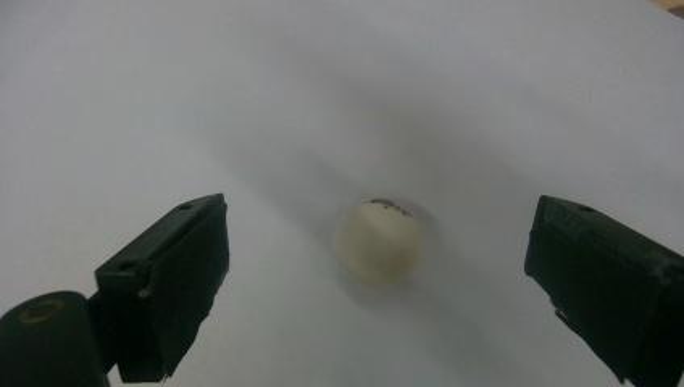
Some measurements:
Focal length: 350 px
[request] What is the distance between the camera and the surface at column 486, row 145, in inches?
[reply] Close to 7.2 in.
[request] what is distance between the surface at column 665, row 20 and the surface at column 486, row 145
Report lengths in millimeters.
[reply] Approximately 121 mm.
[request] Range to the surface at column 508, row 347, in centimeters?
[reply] I'd estimate 16.6 cm.
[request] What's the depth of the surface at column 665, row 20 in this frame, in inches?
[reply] Maybe 7.4 in.
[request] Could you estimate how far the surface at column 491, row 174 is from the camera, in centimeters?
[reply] It's about 18.0 cm away.
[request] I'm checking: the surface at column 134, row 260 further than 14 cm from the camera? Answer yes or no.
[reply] No
